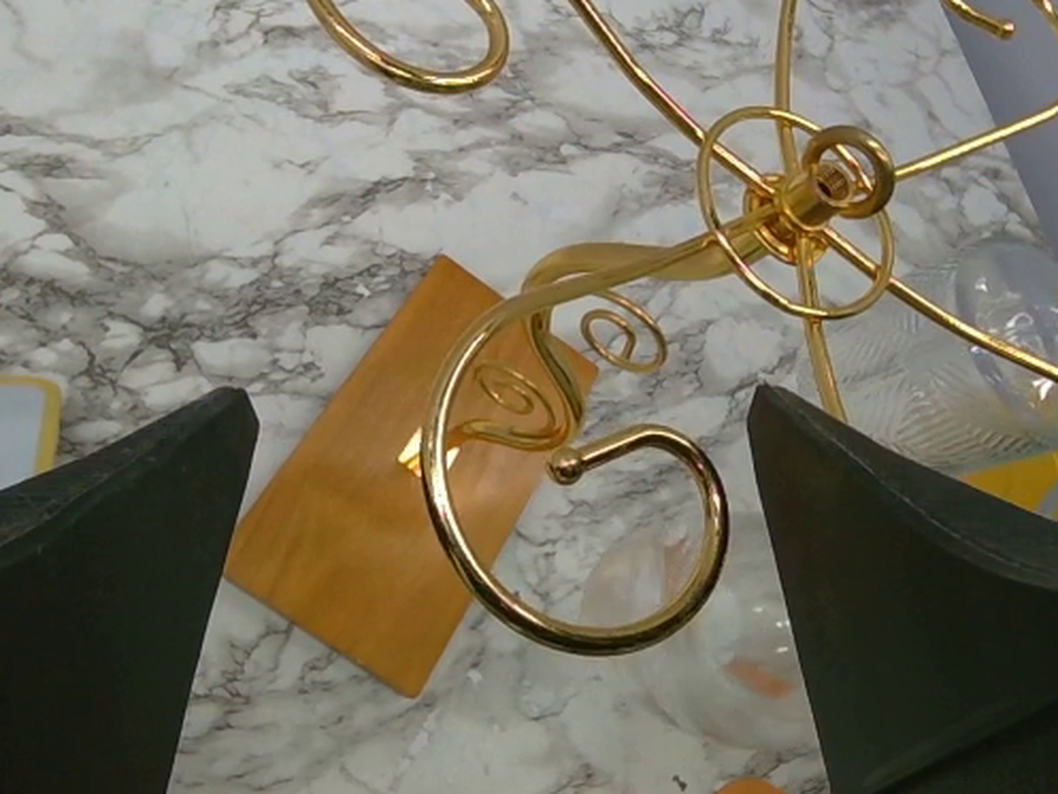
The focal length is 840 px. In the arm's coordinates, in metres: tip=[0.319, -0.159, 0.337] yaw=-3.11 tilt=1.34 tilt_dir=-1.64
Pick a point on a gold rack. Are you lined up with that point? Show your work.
Gold rack: at (841, 177)
Where the gripper would land, going straight down: (287, 589)
Error right in the image ≈ 0.073 m
Error up in the image ≈ 0.056 m
Image right, in the arm's axes = (cos(yaw), sin(yaw)) = (cos(-3.11), sin(-3.11)) = (-1.000, -0.032)
Image up, in the arm's axes = (-sin(yaw), cos(yaw)) = (0.032, -1.000)
Move = error right * image right + error up * image up = 0.073 * (-1.000, -0.032) + 0.056 * (0.032, -1.000) = (-0.071, -0.058) m
Target = tip + move = (0.319, -0.159) + (-0.071, -0.058) = (0.248, -0.217) m
Distance to move = sqrt((-0.071)^2 + (-0.058)^2) = 0.092 m
Lined up (within 0.02 m)? 0.092 >= 0.02, so no
